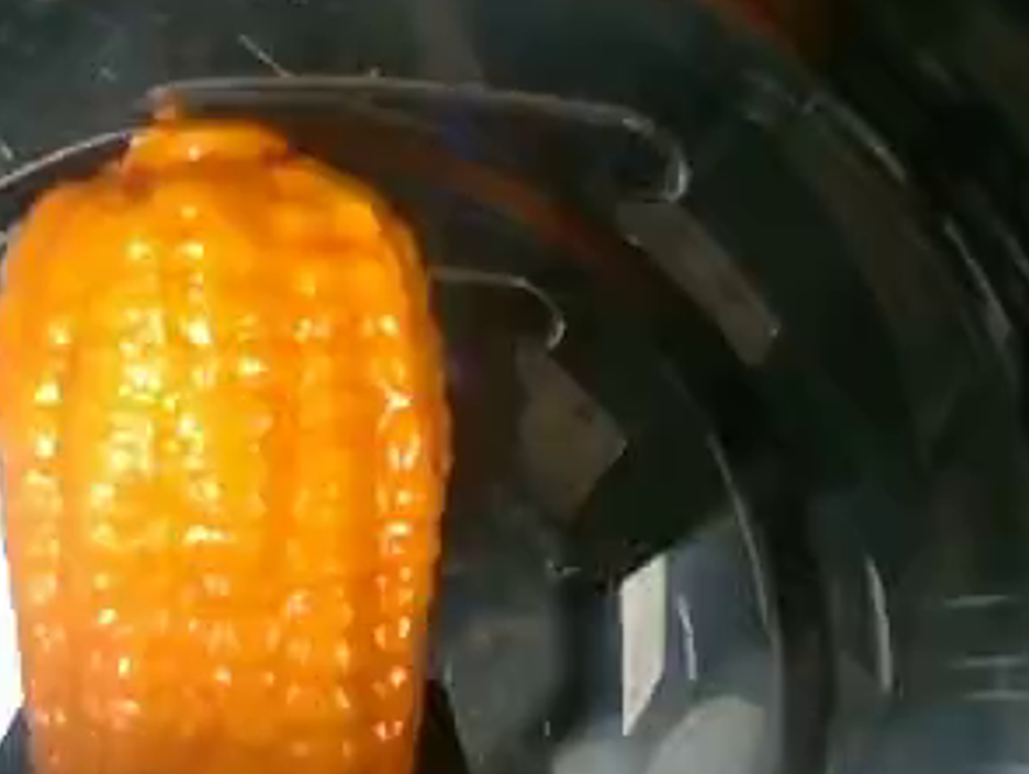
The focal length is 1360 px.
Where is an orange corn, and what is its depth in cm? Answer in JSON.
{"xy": [218, 408], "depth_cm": 10.8}
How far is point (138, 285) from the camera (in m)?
0.108
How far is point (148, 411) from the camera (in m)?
0.108
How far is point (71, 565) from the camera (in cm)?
11.1
